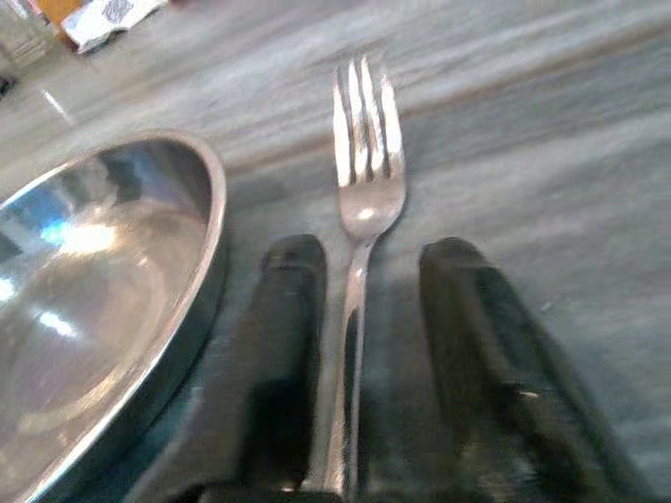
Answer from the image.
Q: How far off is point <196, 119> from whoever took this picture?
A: 24.2 centimetres
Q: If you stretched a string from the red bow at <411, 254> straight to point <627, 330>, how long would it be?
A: not in frame
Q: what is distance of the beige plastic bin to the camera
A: not in the image
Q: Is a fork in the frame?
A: yes
